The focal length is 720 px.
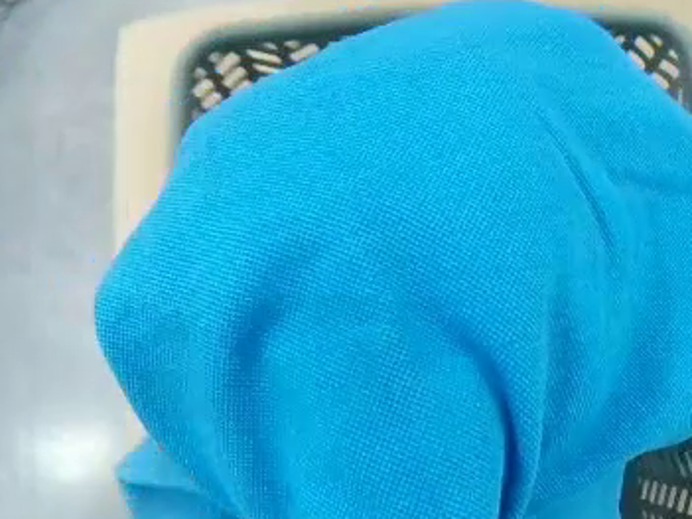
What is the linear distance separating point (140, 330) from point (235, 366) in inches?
0.64

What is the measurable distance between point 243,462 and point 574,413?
0.177ft

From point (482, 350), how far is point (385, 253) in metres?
0.020

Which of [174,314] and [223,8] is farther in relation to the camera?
[223,8]

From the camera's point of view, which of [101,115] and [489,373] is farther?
[101,115]

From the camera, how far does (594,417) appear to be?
11.3 centimetres

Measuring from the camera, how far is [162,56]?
42.9 centimetres

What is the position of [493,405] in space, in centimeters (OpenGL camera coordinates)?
(2.2, -2.1, -10.2)

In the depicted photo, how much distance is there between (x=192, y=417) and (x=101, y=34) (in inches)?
57.81

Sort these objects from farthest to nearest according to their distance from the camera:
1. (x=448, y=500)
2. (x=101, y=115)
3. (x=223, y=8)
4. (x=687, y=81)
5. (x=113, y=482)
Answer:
(x=101, y=115), (x=113, y=482), (x=223, y=8), (x=687, y=81), (x=448, y=500)

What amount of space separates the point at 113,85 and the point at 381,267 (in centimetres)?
140.0

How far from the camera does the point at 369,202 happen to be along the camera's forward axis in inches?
3.97

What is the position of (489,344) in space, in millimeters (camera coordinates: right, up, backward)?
(21, -12, -101)

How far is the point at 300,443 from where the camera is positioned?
10.6 centimetres

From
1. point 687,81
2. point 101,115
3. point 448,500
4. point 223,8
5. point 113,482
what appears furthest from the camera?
point 101,115

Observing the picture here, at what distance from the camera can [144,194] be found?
41.1cm

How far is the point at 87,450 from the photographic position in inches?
48.05

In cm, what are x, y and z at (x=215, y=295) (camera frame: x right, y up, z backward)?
(-1.9, -0.5, -10.2)

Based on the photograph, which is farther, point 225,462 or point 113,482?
point 113,482

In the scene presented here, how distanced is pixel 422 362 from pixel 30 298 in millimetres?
1343

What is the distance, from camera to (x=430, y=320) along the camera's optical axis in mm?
101

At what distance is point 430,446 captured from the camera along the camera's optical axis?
0.100 m

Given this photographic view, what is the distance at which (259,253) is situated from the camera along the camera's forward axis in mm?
102
